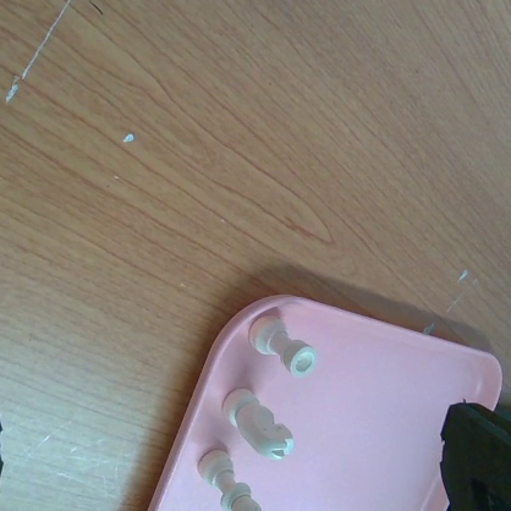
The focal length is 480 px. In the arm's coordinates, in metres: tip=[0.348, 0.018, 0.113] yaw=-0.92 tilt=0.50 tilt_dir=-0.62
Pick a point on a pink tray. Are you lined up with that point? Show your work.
Pink tray: pixel (360, 484)
Going straight down, the gripper lands at: (98, 284)
Error right in the picture ≈ 0.145 m
Error up in the picture ≈ -0.152 m
Picture right, in the arm's axes = (cos(yaw), sin(yaw)) = (cos(-0.92), sin(-0.92)) = (0.606, -0.796)
Picture up, in the arm's axes = (-sin(yaw), cos(yaw)) = (0.796, 0.606)
Move = error right × picture right + error up × picture up = 0.145 × (0.606, -0.796) + (-0.152) × (0.796, 0.606) = (-0.033, -0.208) m
Goal = tip + move = (0.348, 0.018) + (-0.033, -0.208) = (0.315, -0.190) m
Distance to move = √((-0.033)² + (-0.208)²) = 0.211 m
Lined up (within 0.02 m)? 0.211 ≥ 0.02, so no
